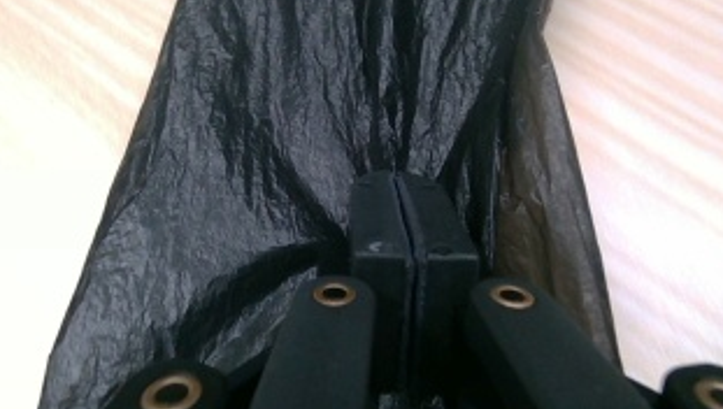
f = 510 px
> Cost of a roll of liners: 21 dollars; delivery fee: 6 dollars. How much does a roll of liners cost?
A roll of liners costs 21 dollars.
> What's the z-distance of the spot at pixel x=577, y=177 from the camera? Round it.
Roughly 4 inches from the viewpoint.
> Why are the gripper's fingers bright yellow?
They aren't yellow; they're black.
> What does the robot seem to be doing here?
It seems to be pinching a piece of thin, wrinkled material between its fingers.
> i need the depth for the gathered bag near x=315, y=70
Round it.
It's about 5 inches away.
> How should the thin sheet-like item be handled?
Grip it gently and pull slowly so that it doesn't tear.
